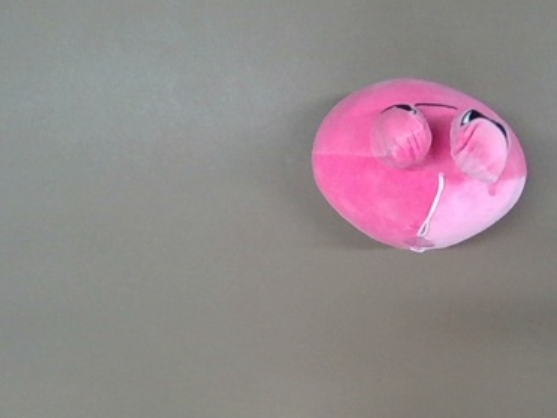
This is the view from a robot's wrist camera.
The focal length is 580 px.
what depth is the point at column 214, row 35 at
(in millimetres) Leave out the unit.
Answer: 614
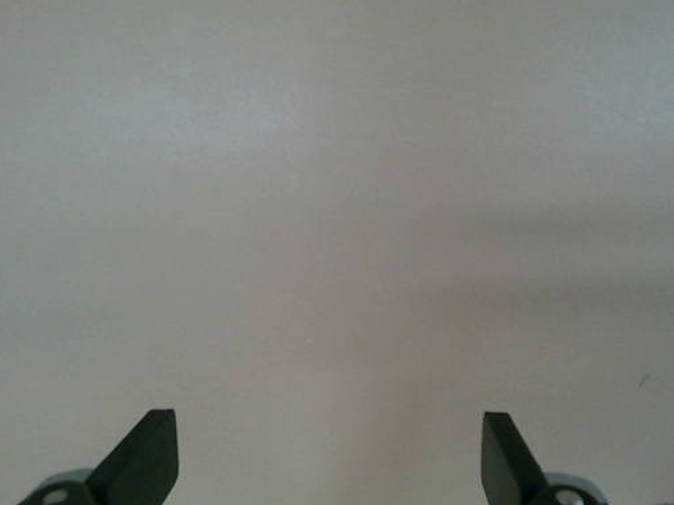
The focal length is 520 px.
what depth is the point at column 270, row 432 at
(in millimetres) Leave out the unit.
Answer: 670
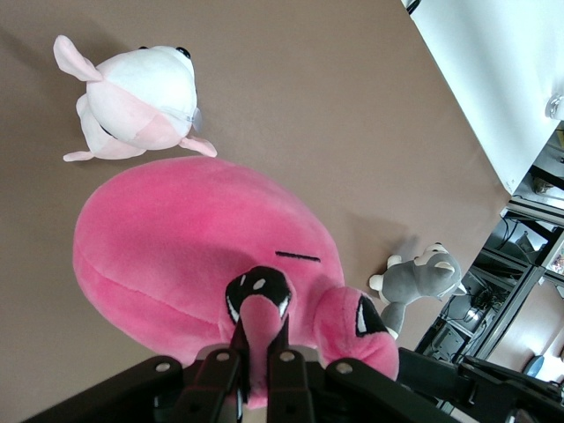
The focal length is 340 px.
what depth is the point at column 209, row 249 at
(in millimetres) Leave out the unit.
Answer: 182
